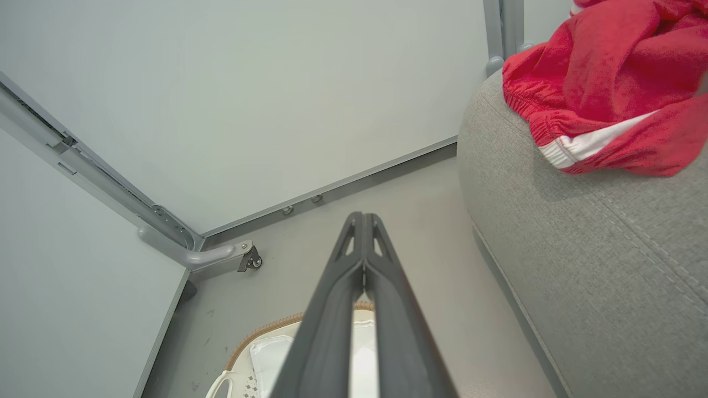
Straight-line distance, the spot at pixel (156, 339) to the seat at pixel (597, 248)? 32.5 in
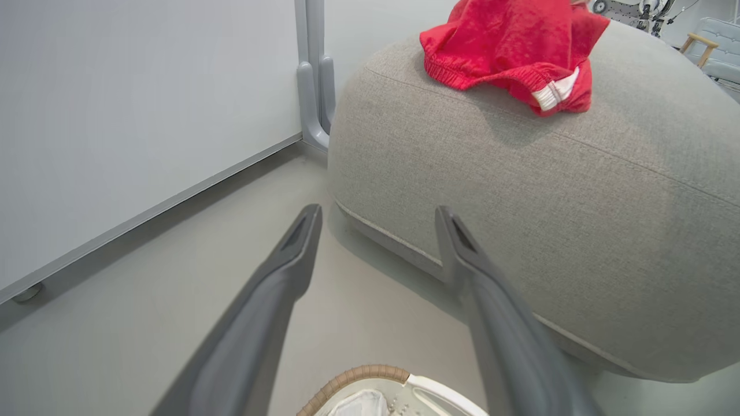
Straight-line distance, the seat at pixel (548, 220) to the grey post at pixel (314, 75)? 22.1 in
